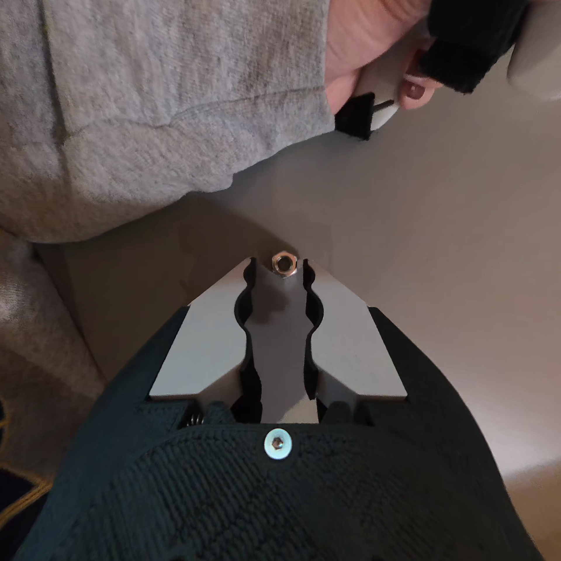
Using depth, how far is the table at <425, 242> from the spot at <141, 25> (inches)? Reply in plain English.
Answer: In the real scene, the table at <425, 242> and the spot at <141, 25> are separated by 7.3 in, point to point.
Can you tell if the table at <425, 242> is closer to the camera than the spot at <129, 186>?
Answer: Nope.
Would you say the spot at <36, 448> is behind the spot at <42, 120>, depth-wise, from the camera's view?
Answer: Yep.
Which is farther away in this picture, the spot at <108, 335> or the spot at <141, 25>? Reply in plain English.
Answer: Of the spot at <108, 335> and the spot at <141, 25>, the one with the larger depth is the spot at <108, 335>.
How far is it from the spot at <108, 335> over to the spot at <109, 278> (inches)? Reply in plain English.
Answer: The spot at <109, 278> lies at a distance from the spot at <108, 335> of about 1.5 in.
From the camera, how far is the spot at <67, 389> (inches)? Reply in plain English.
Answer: Along the camera's viewing axis, the spot at <67, 389> is 5.7 in out.
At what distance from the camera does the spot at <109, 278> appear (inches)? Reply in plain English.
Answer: The spot at <109, 278> is at a depth of 6.1 in.
